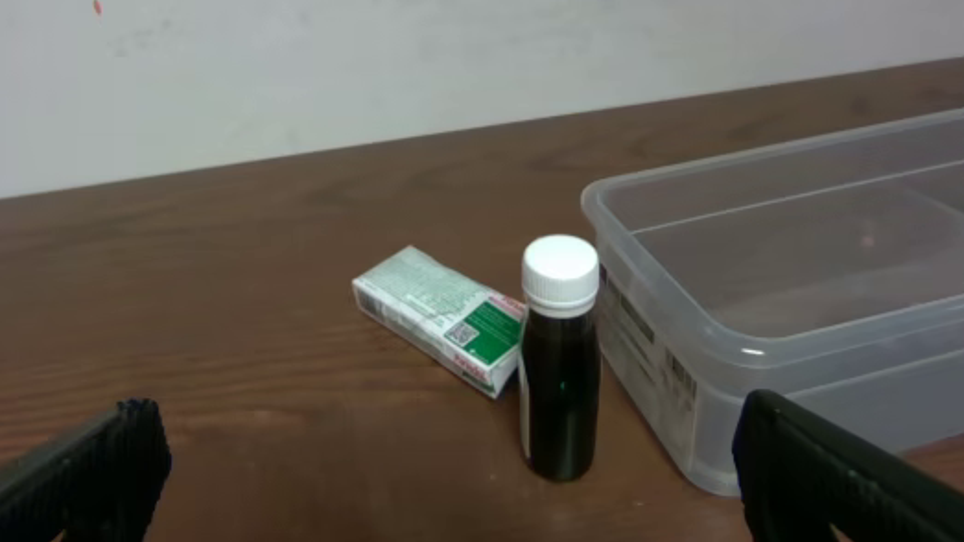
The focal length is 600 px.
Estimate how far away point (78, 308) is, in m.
0.424
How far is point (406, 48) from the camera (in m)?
0.580
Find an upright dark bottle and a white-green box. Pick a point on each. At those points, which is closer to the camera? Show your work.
Upright dark bottle: at (559, 362), depth ≈ 23.9 cm
White-green box: at (441, 318), depth ≈ 33.3 cm
Depths: 23.9 < 33.3
Answer: upright dark bottle
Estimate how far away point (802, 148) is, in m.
0.328
